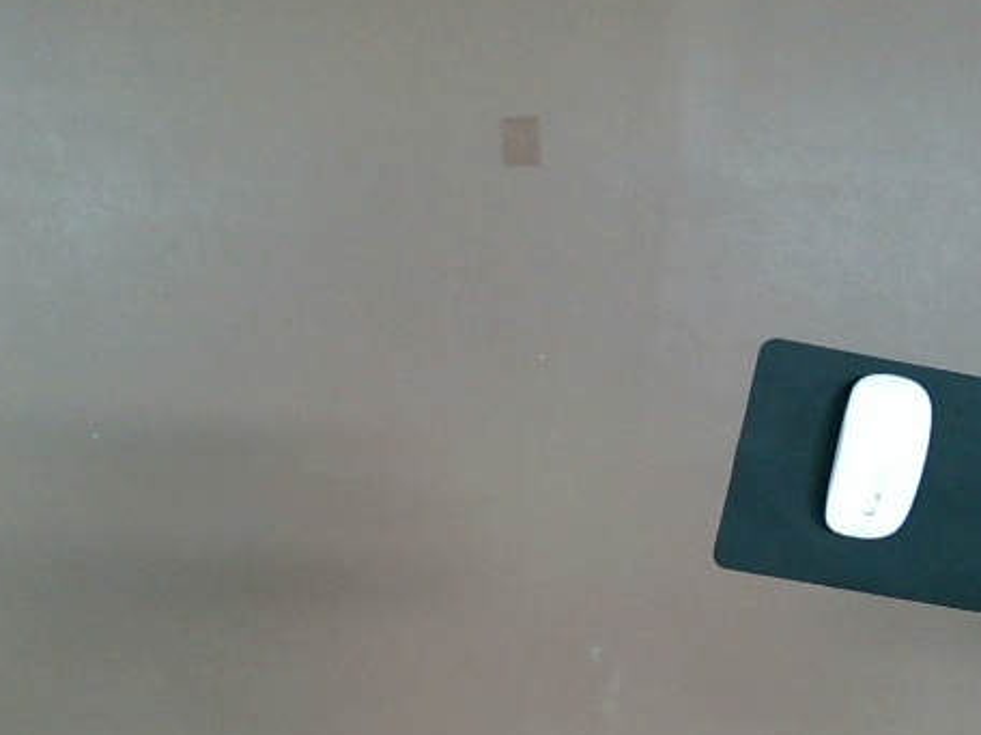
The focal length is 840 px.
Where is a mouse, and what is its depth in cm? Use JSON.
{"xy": [885, 430], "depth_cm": 55.3}
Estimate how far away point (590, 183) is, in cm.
52.9
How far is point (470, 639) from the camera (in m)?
0.598
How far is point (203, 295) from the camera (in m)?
0.542
